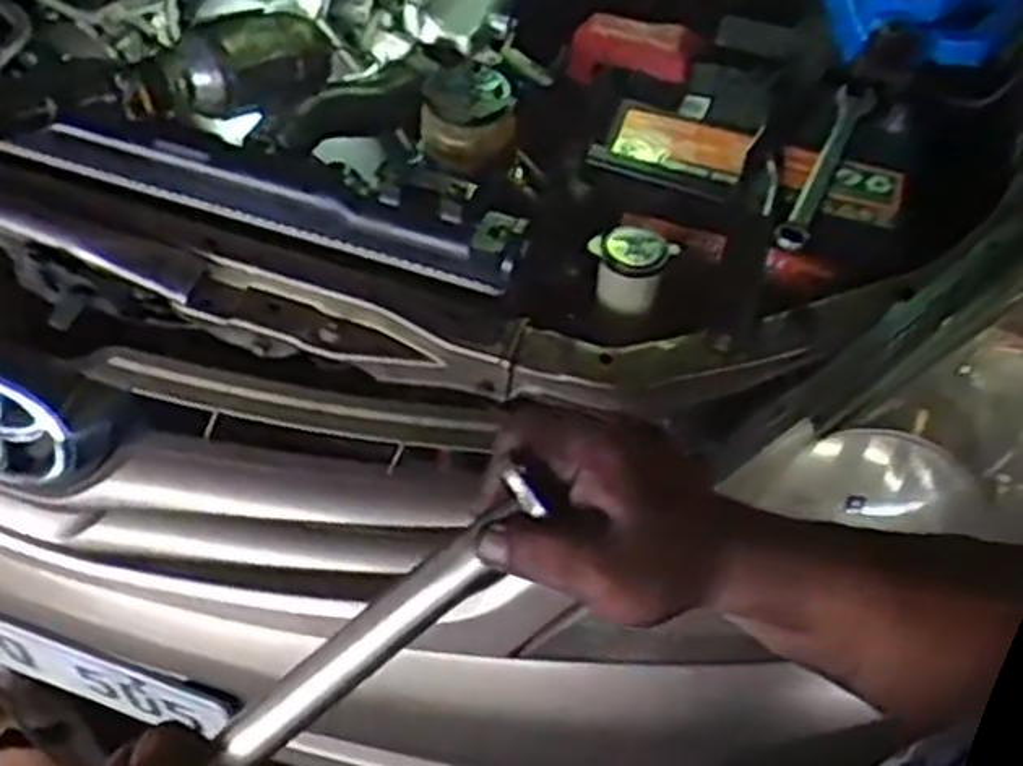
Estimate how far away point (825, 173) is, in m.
0.845
